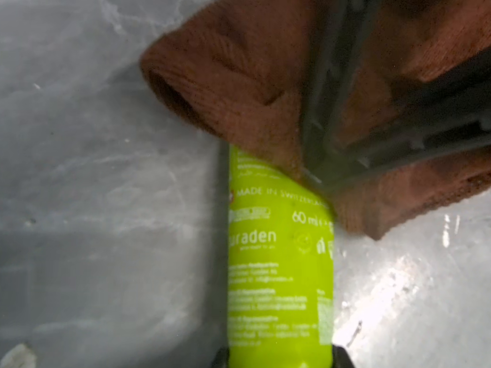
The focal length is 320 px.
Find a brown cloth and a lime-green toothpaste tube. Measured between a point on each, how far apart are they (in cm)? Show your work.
Brown cloth: at (224, 69), depth ~ 9.3 cm
Lime-green toothpaste tube: at (281, 219), depth ~ 9.1 cm
Gap in the image plane ~ 4.4 cm
Depth gap = 9.3 - 9.1 = 0.2 cm
Straight-line distance = sqrt(gap in the image plane**2 + depth gap**2) = sqrt(4.4**2 + 0.2**2) = 4.4 cm
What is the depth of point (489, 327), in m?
0.121
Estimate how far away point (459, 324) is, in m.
0.118
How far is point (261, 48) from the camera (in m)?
0.092
